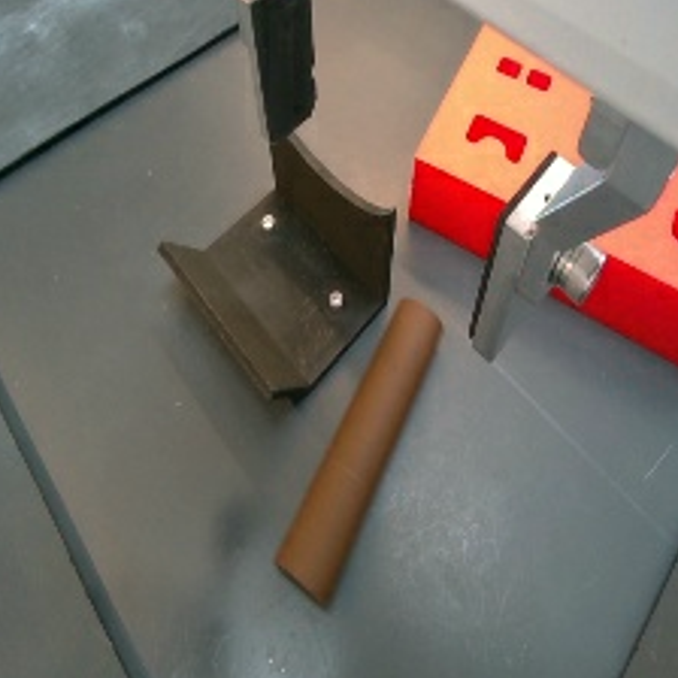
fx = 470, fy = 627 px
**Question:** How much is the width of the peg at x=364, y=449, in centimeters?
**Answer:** 3.3 centimeters

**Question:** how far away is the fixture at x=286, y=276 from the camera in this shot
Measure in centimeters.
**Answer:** 34.4 centimeters

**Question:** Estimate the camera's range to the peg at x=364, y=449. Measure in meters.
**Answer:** 0.273 meters

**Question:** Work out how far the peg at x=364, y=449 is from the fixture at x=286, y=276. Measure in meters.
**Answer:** 0.119 meters

